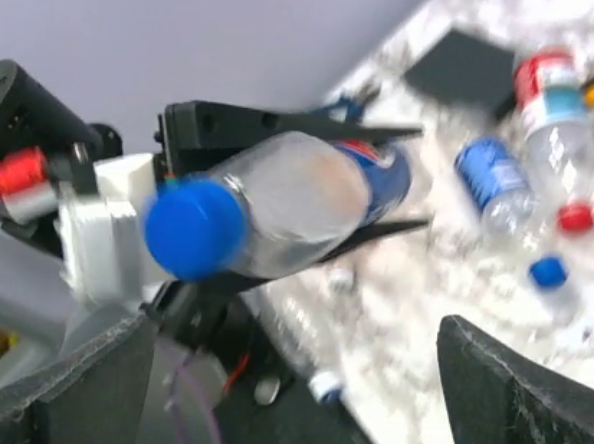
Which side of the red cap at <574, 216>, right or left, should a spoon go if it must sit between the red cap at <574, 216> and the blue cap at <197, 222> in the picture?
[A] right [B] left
B
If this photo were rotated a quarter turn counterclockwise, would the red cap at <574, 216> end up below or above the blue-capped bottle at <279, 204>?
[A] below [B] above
B
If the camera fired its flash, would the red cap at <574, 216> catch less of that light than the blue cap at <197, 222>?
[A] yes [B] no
A
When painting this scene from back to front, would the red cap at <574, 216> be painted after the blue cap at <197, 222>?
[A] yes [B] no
B
